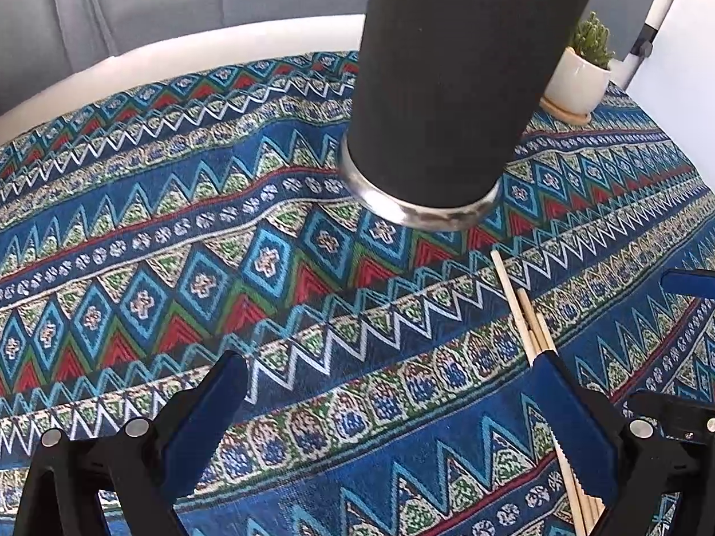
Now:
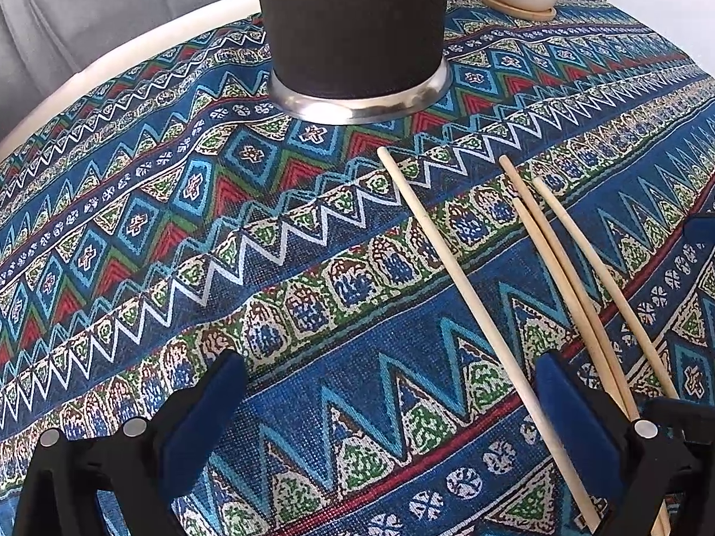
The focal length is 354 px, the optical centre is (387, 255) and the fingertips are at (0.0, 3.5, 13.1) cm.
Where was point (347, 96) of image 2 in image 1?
[418, 202]
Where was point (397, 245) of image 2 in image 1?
[456, 356]
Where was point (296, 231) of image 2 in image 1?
[373, 331]
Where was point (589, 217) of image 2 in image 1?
[590, 344]
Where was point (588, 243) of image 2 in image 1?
[585, 366]
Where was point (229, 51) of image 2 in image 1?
[294, 102]
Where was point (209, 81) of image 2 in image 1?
[277, 137]
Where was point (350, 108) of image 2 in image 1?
[417, 211]
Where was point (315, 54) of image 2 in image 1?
[405, 164]
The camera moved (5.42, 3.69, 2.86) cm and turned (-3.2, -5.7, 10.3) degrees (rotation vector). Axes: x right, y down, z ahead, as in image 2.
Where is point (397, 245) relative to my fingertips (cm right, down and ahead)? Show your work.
Same point in image 1: (456, 356)
Lens distortion: small
Without the rotation = (456, 356) rotated by (3.2, 5.7, -10.3) degrees = (508, 320)
Parallax in x = 508 - 397 = 111 px
Pixels from centre = 508 - 387 = 121 px
Depth = (focal length · move right - pixels from centre · move ahead) / parallax = (354 · 5.42 - 121 · 2.86) / 111 = (1918.68 - 346.06) / 111 = 1572.62 / 111 = 14.2 cm
Right of the camera = (x - centre x) · depth / focal length = (397 - 387) · 14.2 / 354 = 0.4 cm
Down from the camera = (y - centre y) · depth / focal length = (245 - 255) · 14.2 / 354 = -0.4 cm
From the fingertips = (right, down, depth) - fingertips = (0.4, -0.4, 14.2) - (0.0, 3.5, 13.1) = (0.4, -3.9, 1.1) cm
Is that point where the fingertips would close? no
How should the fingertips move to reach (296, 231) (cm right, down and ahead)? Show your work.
Same point in image 1: (373, 331)
Lens distortion: small
Without the rotation = (373, 331) rotated by (3.2, 5.7, -10.3) degrees = (420, 309)
Parallax in x = 420 - 296 = 124 px
Pixels from centre = 420 - 387 = 33 px
Depth = (focal length · move right - pixels from centre · move ahead) / parallax = (354 · 5.42 - 33 · 2.86) / 124 = (1918.68 - 94.38) / 124 = 1824.3 / 124 = 14.7 cm
Right of the camera = (x - centre x) · depth / focal length = (296 - 387) · 14.7 / 354 = -3.8 cm
Down from the camera = (y - centre y) · depth / focal length = (231 - 255) · 14.7 / 354 = -1.0 cm
From the fingertips = (right, down, depth) - fingertips = (-3.8, -1.0, 14.7) - (0.0, 3.5, 13.1) = (-3.8, -4.5, 1.6) cm
Is that point where the fingertips would close? no
